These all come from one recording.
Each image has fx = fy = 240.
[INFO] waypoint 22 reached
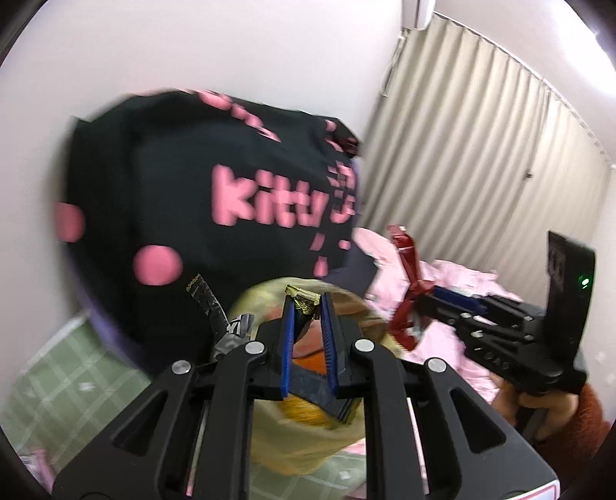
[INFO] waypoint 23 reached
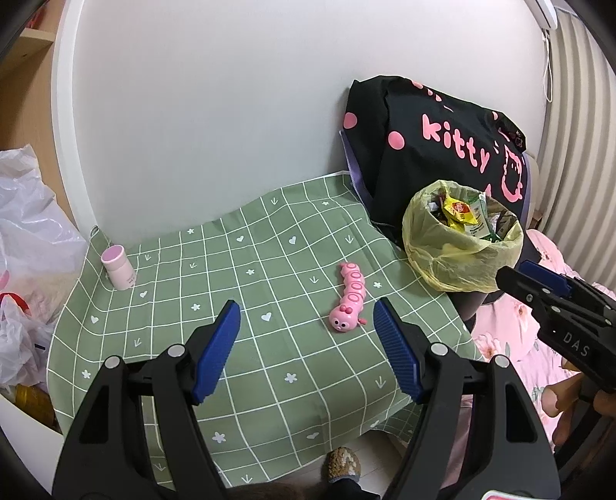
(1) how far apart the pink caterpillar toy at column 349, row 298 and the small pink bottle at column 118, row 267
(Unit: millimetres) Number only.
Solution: 366
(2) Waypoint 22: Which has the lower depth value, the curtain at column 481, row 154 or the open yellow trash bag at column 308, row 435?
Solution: open yellow trash bag
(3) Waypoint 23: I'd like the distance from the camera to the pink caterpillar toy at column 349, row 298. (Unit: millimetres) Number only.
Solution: 313
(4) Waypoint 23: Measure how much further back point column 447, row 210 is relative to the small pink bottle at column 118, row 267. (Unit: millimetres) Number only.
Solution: 53
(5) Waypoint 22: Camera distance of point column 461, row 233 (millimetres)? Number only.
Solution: 1699
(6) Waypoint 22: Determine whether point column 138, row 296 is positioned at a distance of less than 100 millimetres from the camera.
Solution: nope
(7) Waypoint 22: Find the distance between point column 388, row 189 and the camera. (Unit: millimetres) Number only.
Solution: 1831
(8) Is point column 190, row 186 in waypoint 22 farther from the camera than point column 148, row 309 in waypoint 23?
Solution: nope
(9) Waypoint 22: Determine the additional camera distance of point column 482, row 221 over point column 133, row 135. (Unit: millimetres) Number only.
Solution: 1451
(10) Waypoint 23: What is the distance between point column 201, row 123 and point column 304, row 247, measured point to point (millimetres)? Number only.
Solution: 293
